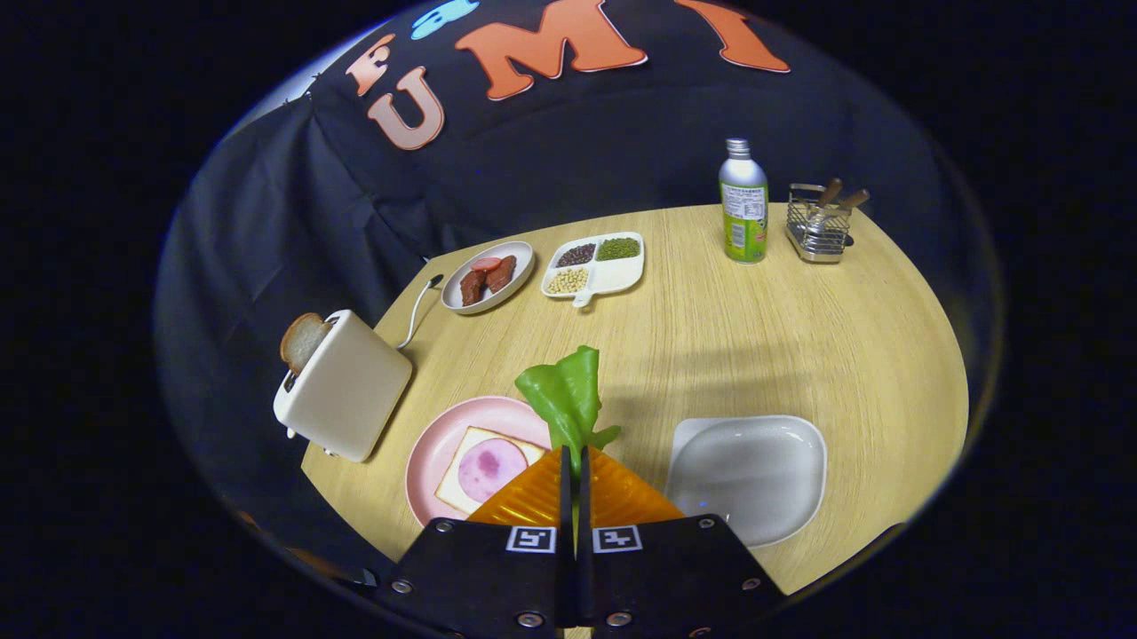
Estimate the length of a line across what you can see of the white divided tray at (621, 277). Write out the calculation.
Physical size ≈ 17.0 cm
Edge pixels: (541, 283), (644, 257)
Apparent size = √((644 - 541)² + (283 - 257)²) = 106 px
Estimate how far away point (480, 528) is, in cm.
6.2
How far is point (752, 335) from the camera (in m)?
0.277
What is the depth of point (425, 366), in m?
0.443
